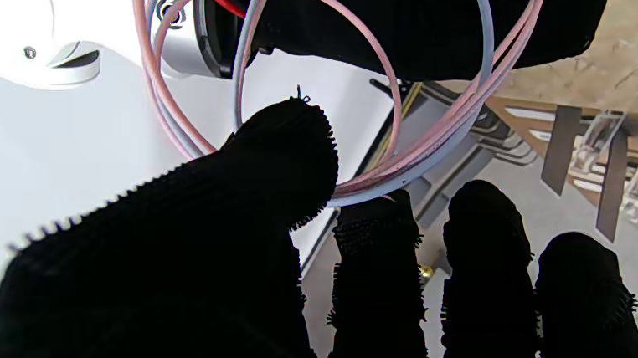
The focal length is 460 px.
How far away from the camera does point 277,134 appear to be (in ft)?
0.292

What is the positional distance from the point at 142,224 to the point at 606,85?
55.5cm

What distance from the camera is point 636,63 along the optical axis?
1.309 ft

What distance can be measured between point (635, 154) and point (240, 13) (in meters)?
0.533

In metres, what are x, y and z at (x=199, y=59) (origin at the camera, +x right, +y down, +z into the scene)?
(-0.053, -0.054, 0.215)

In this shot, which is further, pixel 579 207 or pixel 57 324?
pixel 579 207

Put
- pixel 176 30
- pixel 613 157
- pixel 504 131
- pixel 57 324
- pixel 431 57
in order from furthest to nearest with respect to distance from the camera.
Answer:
pixel 504 131 → pixel 613 157 → pixel 176 30 → pixel 431 57 → pixel 57 324

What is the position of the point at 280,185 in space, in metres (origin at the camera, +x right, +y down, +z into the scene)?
(-0.006, 0.001, 0.079)

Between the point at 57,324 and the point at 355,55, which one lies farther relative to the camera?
the point at 355,55

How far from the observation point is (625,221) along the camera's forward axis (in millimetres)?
497

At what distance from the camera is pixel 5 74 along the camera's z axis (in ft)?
0.740

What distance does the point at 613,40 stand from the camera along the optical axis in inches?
15.18

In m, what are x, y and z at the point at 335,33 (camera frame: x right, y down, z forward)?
(0.008, -0.062, 0.195)

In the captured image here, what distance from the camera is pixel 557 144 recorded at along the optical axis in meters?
0.651

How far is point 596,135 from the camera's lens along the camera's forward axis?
589mm

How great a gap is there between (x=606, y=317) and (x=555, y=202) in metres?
0.579

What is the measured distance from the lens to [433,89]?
36.78 inches

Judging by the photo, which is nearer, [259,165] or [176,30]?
[259,165]

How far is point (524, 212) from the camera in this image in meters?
0.652

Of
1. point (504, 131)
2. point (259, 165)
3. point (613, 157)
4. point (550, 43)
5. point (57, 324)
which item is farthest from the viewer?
point (504, 131)

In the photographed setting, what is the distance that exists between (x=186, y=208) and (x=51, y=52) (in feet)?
0.623

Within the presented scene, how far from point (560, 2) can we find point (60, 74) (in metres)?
0.227

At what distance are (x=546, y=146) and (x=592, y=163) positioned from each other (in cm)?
10.1
